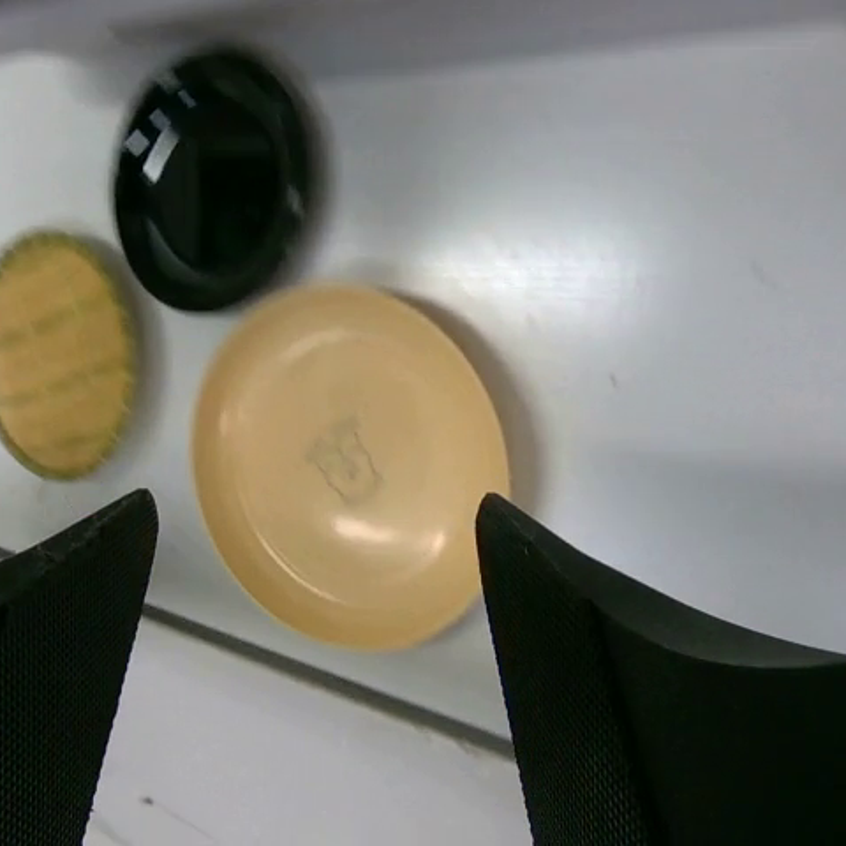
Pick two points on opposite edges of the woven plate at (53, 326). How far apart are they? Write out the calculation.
Actual size ≈ 17.5 cm
Edge pixels: (54, 233), (54, 476)
Apparent size = 476 - 233 = 243 px
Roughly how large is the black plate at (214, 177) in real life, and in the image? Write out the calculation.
Actual size ≈ 14.6 cm
Edge pixels: (215, 50), (215, 309)
Apparent size = 309 - 50 = 259 px
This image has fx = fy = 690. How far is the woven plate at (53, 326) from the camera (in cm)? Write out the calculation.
Depth = focal length × actual size / apparent size = 690 × 17.5 / 243 = 49.7 cm
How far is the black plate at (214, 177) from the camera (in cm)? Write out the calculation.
Depth = focal length × actual size / apparent size = 690 × 14.6 / 259 = 38.9 cm
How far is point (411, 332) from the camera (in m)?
0.36
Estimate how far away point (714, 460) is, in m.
0.30
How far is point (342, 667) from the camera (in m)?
0.42
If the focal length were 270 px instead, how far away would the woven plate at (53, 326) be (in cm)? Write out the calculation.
Depth = focal length × actual size / apparent size = 270 × 17.5 / 243 = 19.4 cm
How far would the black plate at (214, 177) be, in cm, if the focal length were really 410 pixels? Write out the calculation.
Depth = focal length × actual size / apparent size = 410 × 14.6 / 259 = 23.1 cm
